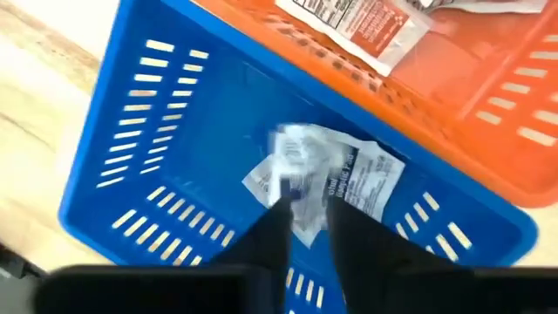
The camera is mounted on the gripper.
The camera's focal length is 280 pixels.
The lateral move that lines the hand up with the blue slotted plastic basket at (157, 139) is 7.4 centimetres left.
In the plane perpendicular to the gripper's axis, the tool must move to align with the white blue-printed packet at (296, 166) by 0.2 centimetres left and 0.1 centimetres up.
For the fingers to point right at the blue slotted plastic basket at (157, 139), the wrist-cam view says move up.
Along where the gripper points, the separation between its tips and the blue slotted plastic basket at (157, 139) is 4.5 centimetres.
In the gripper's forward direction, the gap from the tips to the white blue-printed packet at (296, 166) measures 3.9 centimetres.
